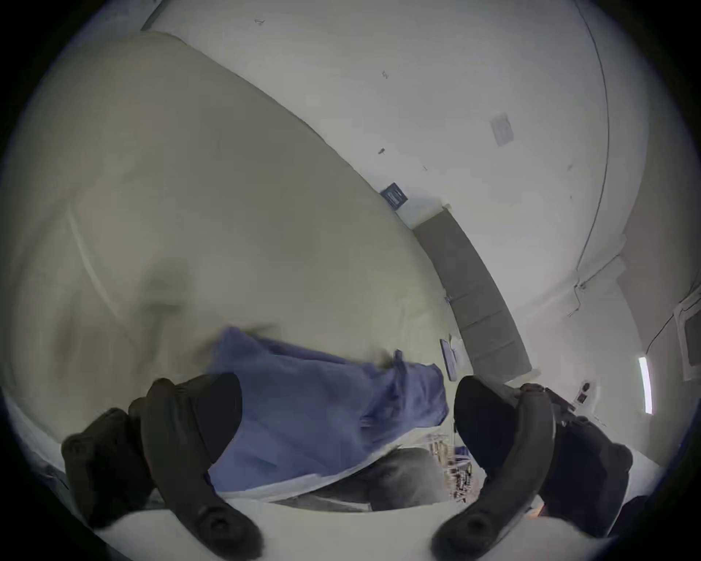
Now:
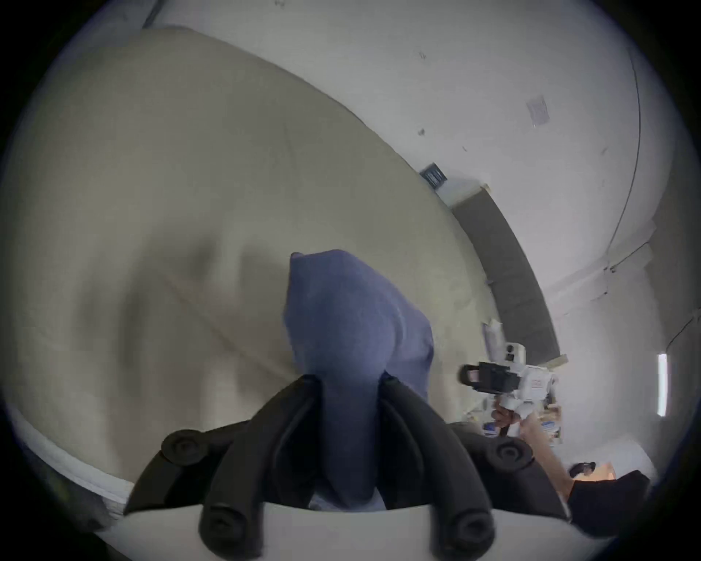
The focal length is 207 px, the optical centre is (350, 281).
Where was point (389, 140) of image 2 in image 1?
[349, 158]
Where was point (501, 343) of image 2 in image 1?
[464, 361]
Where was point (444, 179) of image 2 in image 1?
[404, 199]
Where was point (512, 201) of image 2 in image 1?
[476, 222]
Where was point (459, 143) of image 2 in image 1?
[419, 163]
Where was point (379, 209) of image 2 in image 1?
[310, 206]
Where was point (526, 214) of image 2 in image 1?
[491, 235]
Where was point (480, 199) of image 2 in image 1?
[441, 219]
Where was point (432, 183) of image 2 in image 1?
[392, 203]
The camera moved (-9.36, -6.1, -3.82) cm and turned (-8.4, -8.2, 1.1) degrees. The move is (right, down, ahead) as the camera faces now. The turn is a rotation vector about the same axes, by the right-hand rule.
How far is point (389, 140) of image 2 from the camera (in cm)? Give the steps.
Same point in image 1: (349, 158)
Lens distortion: too large to triangulate
Estimated depth: about 95.1 cm
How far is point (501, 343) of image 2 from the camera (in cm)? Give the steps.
Same point in image 1: (464, 361)
Lens distortion: too large to triangulate
Estimated depth: about 78.6 cm
